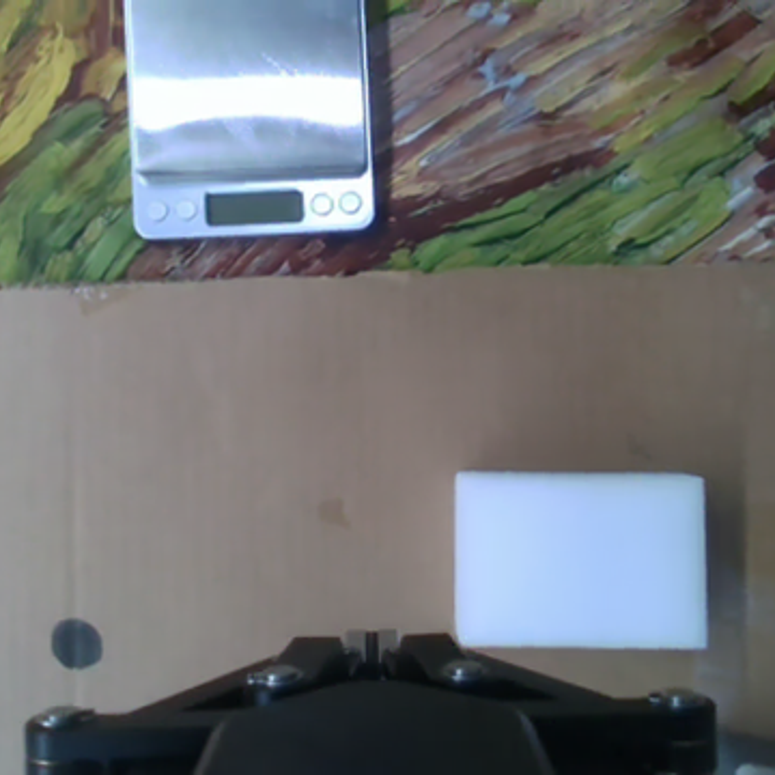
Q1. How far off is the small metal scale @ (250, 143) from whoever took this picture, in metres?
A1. Depth: 0.424m.

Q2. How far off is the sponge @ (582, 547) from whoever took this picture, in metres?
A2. Depth: 0.394m.

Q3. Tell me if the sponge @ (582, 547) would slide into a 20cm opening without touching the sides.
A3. yes

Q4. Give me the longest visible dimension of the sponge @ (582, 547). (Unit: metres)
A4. I'd say 0.100m.

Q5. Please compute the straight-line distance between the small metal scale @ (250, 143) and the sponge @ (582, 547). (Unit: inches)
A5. ~8.7in

